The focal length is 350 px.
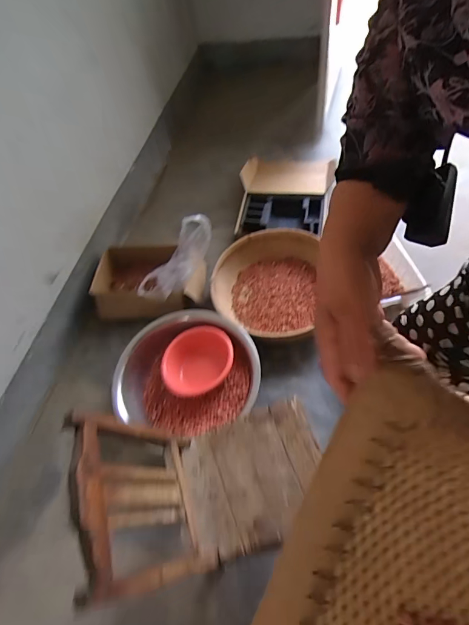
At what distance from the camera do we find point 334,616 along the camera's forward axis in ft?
1.028

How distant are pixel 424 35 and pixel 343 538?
0.401 metres

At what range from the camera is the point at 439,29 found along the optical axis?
22.5 cm

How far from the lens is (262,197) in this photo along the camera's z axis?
165.4 cm

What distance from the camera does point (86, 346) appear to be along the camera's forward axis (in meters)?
1.377

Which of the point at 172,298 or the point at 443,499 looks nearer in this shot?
the point at 443,499

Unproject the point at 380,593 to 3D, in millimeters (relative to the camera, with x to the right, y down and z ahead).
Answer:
(130, 251, 314)

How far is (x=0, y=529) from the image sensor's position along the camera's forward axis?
3.186 feet

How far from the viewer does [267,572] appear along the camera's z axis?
0.934m

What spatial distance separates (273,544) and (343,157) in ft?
2.446

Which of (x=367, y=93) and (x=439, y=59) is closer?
(x=439, y=59)

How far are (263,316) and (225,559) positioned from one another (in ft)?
2.593

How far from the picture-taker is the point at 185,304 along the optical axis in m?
1.308

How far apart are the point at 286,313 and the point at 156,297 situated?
48.4cm

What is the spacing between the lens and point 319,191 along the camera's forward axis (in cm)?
163.3

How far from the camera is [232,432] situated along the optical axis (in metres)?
0.850

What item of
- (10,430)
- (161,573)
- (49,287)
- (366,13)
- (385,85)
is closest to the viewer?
(385,85)

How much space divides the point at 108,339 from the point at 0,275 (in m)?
0.436

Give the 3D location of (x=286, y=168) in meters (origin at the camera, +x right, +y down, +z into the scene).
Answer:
(0.267, -0.735, 1.785)

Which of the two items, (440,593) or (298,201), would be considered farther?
(298,201)

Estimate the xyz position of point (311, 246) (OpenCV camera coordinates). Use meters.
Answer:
(0.310, -0.268, 1.419)

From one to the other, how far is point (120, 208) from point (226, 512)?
1735mm

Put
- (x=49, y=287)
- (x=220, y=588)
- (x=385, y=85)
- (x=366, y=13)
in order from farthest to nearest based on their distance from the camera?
(x=366, y=13) → (x=49, y=287) → (x=220, y=588) → (x=385, y=85)
